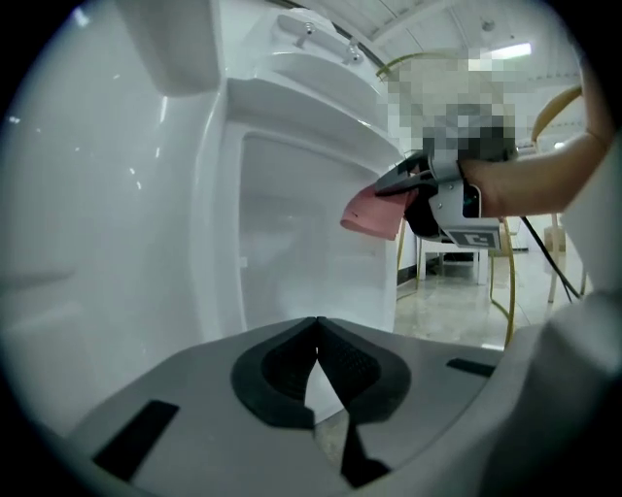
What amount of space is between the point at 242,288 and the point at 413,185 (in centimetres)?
23.2

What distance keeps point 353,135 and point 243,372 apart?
0.259 metres

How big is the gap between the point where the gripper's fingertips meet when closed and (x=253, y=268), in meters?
0.080

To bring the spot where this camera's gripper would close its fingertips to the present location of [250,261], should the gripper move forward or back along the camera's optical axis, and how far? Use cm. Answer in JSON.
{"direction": "forward", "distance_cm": 2.8}

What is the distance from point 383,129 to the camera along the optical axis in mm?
181

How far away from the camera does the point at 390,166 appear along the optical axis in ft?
0.814

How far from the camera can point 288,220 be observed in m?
0.162

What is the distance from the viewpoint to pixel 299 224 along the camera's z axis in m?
0.170

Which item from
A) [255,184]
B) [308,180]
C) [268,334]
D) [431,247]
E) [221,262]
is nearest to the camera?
[268,334]

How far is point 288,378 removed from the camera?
0.069 metres

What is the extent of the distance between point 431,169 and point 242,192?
194mm

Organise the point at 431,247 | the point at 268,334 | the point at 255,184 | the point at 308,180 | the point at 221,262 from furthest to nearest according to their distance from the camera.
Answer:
the point at 431,247
the point at 308,180
the point at 255,184
the point at 221,262
the point at 268,334

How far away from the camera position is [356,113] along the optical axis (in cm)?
15.0

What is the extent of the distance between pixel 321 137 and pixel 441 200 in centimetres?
16.3

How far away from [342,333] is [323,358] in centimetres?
3.4

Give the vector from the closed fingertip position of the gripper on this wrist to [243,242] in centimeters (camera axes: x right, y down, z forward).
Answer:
(-7.6, -5.7, 2.5)

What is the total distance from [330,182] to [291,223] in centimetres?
8.7

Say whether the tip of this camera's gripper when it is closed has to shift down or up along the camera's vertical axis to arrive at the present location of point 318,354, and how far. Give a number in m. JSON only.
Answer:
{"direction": "down", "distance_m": 0.030}

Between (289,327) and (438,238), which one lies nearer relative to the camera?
(289,327)

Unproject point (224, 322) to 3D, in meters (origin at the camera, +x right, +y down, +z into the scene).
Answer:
(-0.080, 0.070, 0.113)

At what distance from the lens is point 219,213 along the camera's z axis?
0.114 metres

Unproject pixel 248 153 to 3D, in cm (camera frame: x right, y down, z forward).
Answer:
(-7.0, -10.1, 13.6)

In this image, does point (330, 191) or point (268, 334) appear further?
point (330, 191)

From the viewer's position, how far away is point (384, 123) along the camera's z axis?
0.176m

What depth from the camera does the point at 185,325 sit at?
73 mm

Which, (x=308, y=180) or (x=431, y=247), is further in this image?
(x=431, y=247)

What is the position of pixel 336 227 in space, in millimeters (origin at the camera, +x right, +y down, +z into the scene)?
(32, -26, 200)
